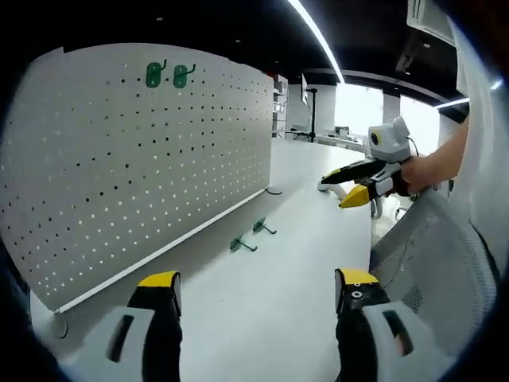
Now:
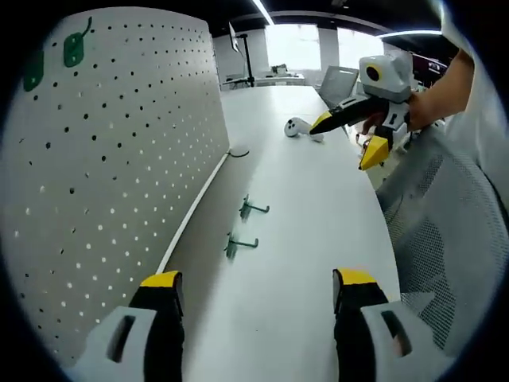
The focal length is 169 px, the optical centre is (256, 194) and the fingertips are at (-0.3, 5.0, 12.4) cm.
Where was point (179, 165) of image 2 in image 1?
[217, 183]
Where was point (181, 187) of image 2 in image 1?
[212, 199]
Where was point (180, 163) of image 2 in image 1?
[219, 182]
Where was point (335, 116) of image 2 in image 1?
[343, 172]
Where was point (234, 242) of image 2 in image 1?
[240, 242]
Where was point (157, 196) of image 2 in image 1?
[192, 196]
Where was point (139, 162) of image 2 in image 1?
[189, 169]
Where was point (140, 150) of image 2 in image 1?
[193, 160]
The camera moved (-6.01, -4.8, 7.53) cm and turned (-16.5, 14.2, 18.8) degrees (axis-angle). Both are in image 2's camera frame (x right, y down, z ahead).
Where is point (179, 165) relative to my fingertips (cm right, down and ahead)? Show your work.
In image 1: (217, 183)
Lens distortion: too large to triangulate
Depth ≈ 25.4 cm
Right of the camera ≈ -12.7 cm
Down from the camera ≈ -4.7 cm
Offset = (right, down, depth) − fingertips = (-12.7, -4.7, 25.4) − (-0.3, 5.0, 12.4) = (-12.4, -9.7, 13.0) cm
Is that point where the fingertips would close? no
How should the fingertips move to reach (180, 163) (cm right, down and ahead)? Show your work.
In image 1: (219, 182)
Lens distortion: too large to triangulate
Depth ≈ 25.7 cm
Right of the camera ≈ -12.6 cm
Down from the camera ≈ -5.1 cm
Offset = (right, down, depth) − fingertips = (-12.6, -5.1, 25.7) − (-0.3, 5.0, 12.4) = (-12.3, -10.1, 13.3) cm
Is that point where the fingertips would close? no
